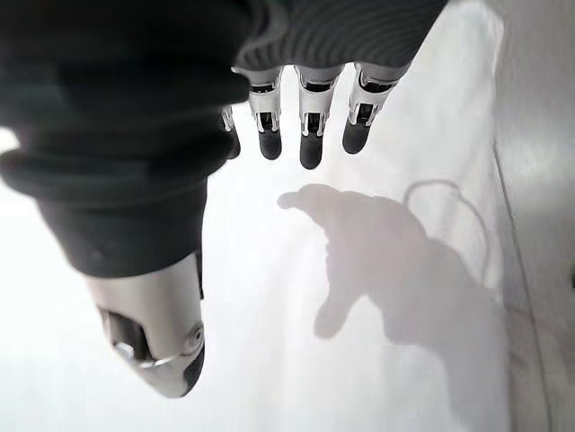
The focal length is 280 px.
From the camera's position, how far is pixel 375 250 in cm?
28.6

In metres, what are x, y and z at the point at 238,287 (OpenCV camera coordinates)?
(-0.035, 0.057, 0.282)

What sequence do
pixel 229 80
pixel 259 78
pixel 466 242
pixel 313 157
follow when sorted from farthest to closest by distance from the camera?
pixel 466 242 > pixel 313 157 > pixel 259 78 > pixel 229 80

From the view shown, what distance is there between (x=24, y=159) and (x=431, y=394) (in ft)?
1.08

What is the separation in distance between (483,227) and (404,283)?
0.10 metres

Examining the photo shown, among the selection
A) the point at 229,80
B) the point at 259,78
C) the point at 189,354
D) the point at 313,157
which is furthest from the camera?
the point at 313,157

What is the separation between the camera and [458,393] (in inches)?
10.34

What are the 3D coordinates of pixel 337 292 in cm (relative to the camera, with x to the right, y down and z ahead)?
(6.2, 6.1, 27.9)

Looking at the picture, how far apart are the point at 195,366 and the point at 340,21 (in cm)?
9.8

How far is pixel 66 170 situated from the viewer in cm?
4.7

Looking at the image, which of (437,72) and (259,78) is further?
(437,72)

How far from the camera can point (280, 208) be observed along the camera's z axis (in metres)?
0.29

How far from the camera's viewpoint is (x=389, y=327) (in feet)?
0.90

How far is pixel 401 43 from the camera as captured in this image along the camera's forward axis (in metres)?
0.07

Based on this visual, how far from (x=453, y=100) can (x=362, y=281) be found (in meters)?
0.22

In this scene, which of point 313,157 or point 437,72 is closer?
point 313,157

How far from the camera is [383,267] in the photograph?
283mm

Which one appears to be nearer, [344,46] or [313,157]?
[344,46]

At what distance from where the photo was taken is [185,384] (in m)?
0.09

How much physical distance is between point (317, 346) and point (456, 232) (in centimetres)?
18.0

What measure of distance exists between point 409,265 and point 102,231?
0.28 meters

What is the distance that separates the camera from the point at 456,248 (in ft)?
0.93

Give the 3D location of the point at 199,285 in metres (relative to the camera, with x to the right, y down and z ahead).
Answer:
(-0.021, 0.016, 0.079)
